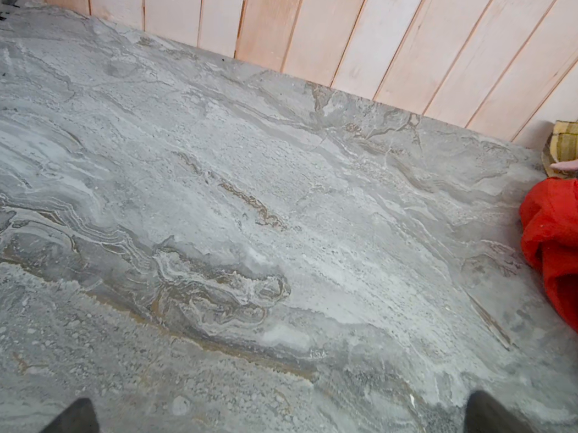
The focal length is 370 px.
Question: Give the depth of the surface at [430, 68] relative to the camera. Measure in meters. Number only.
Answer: 0.485

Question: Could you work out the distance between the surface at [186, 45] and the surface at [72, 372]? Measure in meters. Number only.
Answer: 0.360

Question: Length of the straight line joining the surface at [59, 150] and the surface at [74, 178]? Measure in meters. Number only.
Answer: 0.033

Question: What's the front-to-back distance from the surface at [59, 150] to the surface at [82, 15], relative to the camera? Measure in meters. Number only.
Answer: 0.117

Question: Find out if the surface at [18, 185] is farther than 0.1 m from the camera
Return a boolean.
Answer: True

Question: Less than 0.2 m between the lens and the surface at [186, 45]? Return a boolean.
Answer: False

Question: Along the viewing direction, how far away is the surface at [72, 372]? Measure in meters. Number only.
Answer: 0.214

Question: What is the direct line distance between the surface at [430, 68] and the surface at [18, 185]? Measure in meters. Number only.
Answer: 0.471

